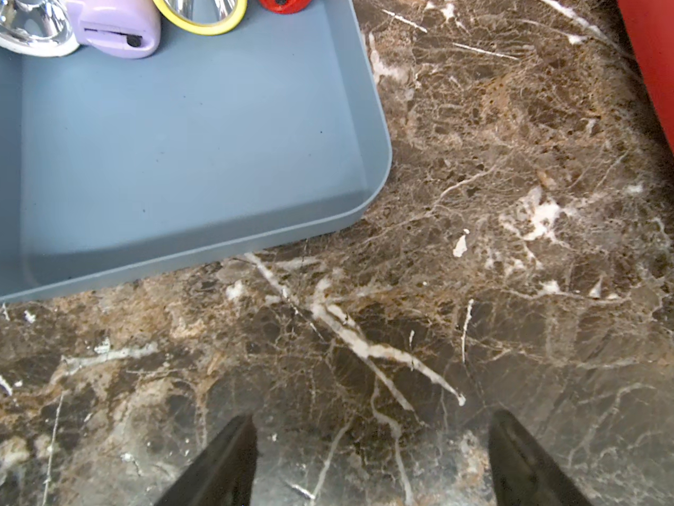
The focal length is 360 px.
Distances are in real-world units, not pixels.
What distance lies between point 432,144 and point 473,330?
94 mm

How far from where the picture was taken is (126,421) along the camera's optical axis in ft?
0.56

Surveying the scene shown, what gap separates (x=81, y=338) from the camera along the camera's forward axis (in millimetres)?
178

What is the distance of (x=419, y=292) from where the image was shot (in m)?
0.17

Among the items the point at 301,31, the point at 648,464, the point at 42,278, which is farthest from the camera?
the point at 301,31

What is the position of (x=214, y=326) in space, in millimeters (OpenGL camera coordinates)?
(-56, -32, -176)

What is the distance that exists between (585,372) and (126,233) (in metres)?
0.23

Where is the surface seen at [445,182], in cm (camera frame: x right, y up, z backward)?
(5.9, 3.5, -18.4)

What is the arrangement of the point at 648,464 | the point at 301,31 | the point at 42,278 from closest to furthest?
1. the point at 648,464
2. the point at 42,278
3. the point at 301,31

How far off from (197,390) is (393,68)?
18.6cm

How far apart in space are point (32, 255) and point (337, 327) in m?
0.15

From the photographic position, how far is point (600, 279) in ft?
0.56

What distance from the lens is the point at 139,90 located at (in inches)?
7.91

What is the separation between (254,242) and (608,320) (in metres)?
0.17

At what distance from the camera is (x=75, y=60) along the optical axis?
206 millimetres

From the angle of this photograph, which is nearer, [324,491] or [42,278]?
[324,491]

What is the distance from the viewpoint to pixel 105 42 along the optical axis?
18.1 centimetres

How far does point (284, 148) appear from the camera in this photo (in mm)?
191

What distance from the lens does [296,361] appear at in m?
0.17

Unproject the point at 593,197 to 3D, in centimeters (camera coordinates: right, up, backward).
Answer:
(13.9, 2.8, -17.8)

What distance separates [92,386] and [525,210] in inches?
8.68

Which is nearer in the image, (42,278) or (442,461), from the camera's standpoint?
(442,461)
